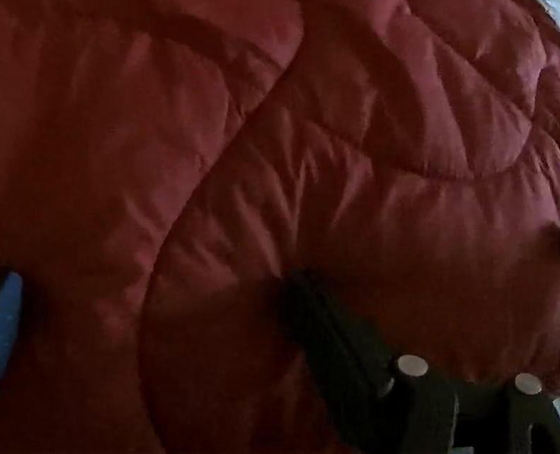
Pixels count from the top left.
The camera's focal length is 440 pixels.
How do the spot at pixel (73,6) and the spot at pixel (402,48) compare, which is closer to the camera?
spot at pixel (73,6)
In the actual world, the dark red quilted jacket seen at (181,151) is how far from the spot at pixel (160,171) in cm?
0.9
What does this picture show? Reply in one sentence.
A dark red quilted fabric item with curved stitching fills most of the view, with a black gripper at the lower right.
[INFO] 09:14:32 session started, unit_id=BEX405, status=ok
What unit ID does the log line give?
BEX405
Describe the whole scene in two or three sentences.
Puffy dark red fabric with curved quilting seams covers nearly the whole view, and the light is dim. A black gripper with pale round fasteners reaches in from the bottom right. A small part of something blue shows at the left edge.
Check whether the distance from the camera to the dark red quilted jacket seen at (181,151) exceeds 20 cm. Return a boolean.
false
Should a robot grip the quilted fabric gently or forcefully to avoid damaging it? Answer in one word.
Gently
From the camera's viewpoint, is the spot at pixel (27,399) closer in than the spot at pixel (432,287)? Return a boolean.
true
